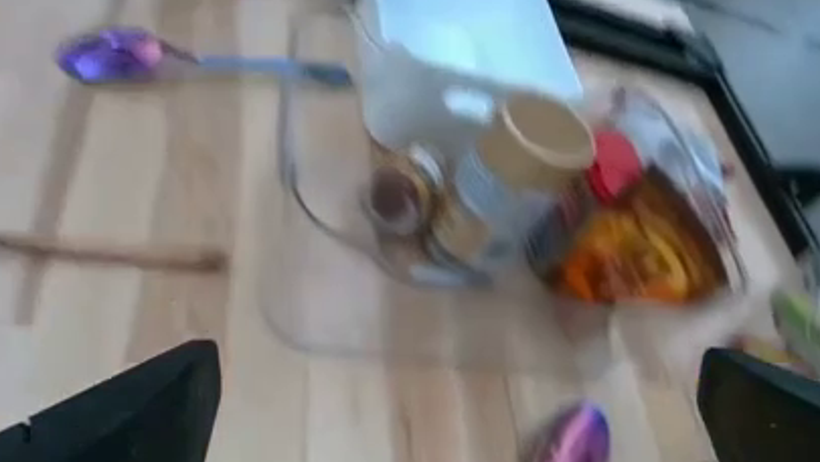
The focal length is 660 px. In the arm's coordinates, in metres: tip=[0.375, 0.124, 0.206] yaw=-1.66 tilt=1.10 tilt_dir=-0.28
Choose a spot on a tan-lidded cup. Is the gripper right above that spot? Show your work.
Tan-lidded cup: at (535, 142)
Where the gripper would land: below the image
Offset right in the image: about 0.102 m
Offset up in the image: about 0.220 m
Image right, in the arm's axes = (cos(yaw), sin(yaw)) = (cos(-1.66), sin(-1.66)) = (-0.089, -0.996)
Image up, in the arm's axes = (-sin(yaw), cos(yaw)) = (0.996, -0.089)
Move = offset right * image right + offset up * image up = 0.102 * (-0.089, -0.996) + 0.220 * (0.996, -0.089) = (0.210, -0.121) m
New position = tip + move = (0.375, 0.124) + (0.210, -0.121) = (0.585, 0.003) m
Length of the move = sqrt(0.210^2 + (-0.121)^2) = 0.242 m
Lined up (within 0.02 m)? 0.242 >= 0.02, so no
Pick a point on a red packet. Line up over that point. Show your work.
Red packet: at (630, 244)
Where the gripper would land: below the image
Offset right in the image: about 0.181 m
Offset up in the image: about 0.201 m
Image right, in the arm's axes = (cos(yaw), sin(yaw)) = (cos(-1.66), sin(-1.66)) = (-0.089, -0.996)
Image up, in the arm's axes = (-sin(yaw), cos(yaw)) = (0.996, -0.089)
Move = offset right * image right + offset up * image up = 0.181 * (-0.089, -0.996) + 0.201 * (0.996, -0.089) = (0.184, -0.198) m
New position = tip + move = (0.375, 0.124) + (0.184, -0.198) = (0.559, -0.074) m
Length of the move = sqrt(0.184^2 + (-0.198)^2) = 0.270 m
Lined up before moving (within 0.02 m)? 0.270 >= 0.02, so no
